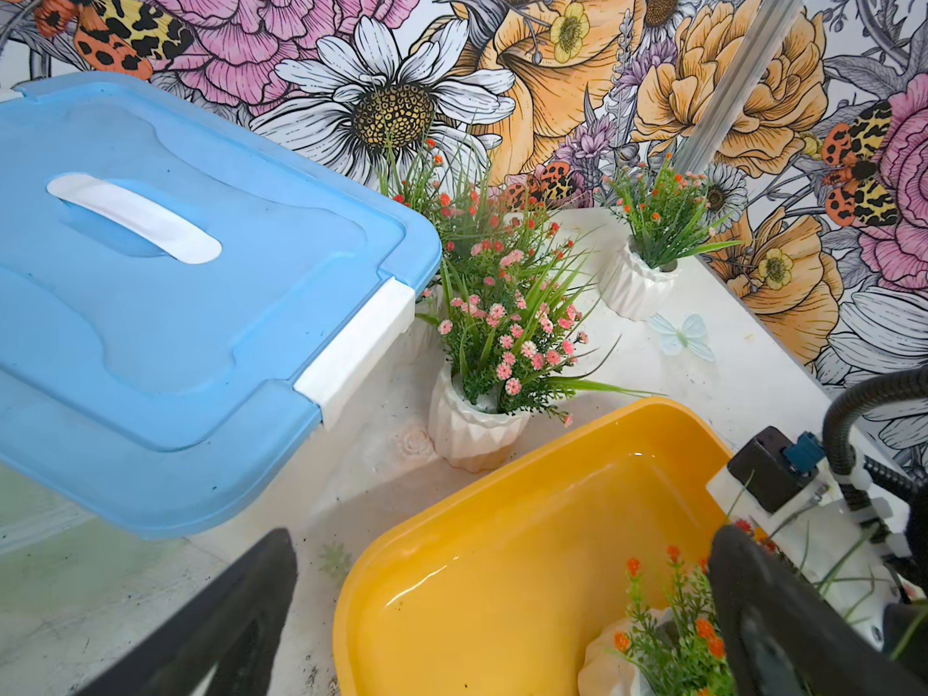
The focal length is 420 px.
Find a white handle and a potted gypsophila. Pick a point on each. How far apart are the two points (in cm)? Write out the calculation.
White handle: at (126, 208), depth ~ 25.8 cm
Potted gypsophila: at (660, 205), depth ~ 54.0 cm
Gap in the image plane ~ 43.4 cm
Depth gap = 54.0 - 25.8 = 28.2 cm
Total distance = sqrt(gap in the image plane**2 + depth gap**2) = sqrt(43.4**2 + 28.2**2) = 51.8 cm
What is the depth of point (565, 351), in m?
0.301
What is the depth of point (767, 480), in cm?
23.4
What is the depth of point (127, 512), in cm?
16.5
